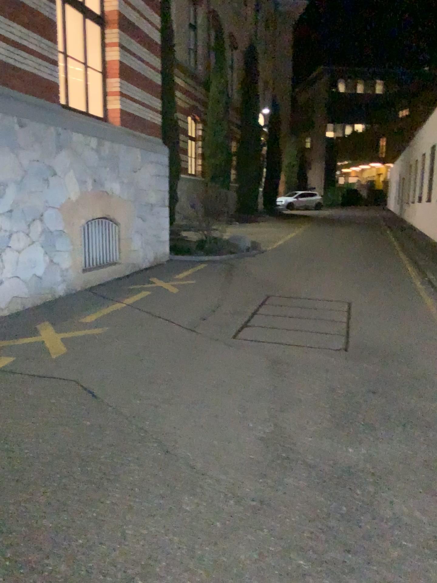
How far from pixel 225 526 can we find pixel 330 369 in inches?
87.5

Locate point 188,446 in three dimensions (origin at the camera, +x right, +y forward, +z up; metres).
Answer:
(-0.17, 2.92, -0.98)

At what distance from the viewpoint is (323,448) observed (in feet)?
9.62

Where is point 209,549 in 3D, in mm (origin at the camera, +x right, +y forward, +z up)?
(-36, 2105, -1150)

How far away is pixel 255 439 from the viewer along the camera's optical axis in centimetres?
302

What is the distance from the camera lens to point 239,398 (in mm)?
3604

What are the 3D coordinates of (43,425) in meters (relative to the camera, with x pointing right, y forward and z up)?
(-1.12, 3.11, -0.91)

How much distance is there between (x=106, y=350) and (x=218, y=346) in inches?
42.3

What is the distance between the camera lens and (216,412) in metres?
3.38

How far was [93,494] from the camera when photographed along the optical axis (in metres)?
2.44

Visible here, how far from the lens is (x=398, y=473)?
8.83ft

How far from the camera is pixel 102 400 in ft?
11.5

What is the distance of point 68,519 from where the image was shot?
2.26 meters

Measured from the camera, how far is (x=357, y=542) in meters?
2.16

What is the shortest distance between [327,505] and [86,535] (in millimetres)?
1161

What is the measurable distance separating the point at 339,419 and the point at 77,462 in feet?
5.67

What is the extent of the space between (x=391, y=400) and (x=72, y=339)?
3.05m
